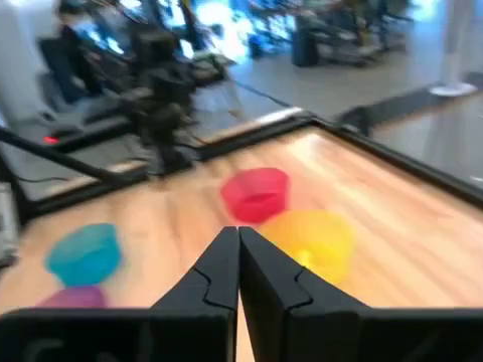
Q1. In this wrist-cam shot, is the yellow bowl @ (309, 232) on the left or the right side of the fingers?
A1. right

Q2. Along the gripper's forward direction, how far do the fingertips have left to the yellow bowl, in centimetres? A rough figure will do. Number only.
A2. 31

